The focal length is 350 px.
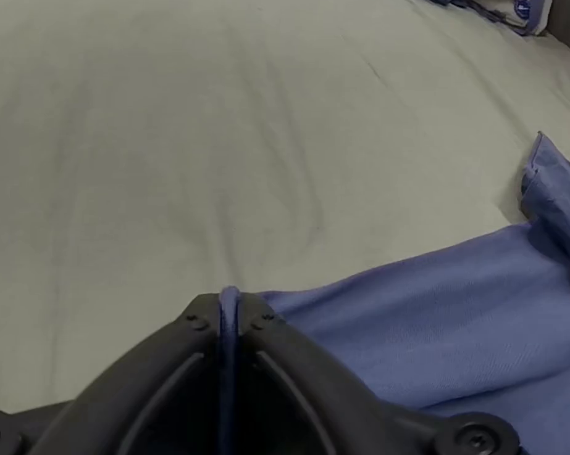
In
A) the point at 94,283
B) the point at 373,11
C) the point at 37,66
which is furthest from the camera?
the point at 373,11

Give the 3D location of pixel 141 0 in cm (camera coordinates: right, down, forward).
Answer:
(-15.5, -24.7, 30.5)

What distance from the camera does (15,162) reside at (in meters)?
0.16

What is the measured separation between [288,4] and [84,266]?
14.25 inches

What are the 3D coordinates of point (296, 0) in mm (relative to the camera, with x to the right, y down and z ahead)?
(23, -270, 363)

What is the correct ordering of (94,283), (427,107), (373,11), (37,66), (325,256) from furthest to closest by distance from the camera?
(373,11) > (427,107) > (37,66) > (325,256) > (94,283)

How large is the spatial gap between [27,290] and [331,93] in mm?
242

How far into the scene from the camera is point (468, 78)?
1.082ft

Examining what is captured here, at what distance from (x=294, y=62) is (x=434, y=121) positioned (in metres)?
0.13

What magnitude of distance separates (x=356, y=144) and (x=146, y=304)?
6.50 inches

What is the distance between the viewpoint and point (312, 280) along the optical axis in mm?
170

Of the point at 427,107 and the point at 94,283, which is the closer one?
the point at 94,283

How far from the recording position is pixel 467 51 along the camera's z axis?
377 millimetres

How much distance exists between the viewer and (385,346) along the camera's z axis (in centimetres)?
15.3

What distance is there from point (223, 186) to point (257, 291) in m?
0.06

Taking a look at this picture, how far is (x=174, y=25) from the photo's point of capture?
0.28 meters

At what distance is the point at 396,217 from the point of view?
0.20 m

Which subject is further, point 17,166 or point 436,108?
point 436,108

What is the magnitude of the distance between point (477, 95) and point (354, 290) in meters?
0.28

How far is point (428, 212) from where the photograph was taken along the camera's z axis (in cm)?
21.0

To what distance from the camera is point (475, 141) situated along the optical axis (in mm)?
264

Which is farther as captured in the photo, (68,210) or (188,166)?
(188,166)

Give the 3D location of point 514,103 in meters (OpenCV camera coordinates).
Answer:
(0.258, -0.118, 0.322)
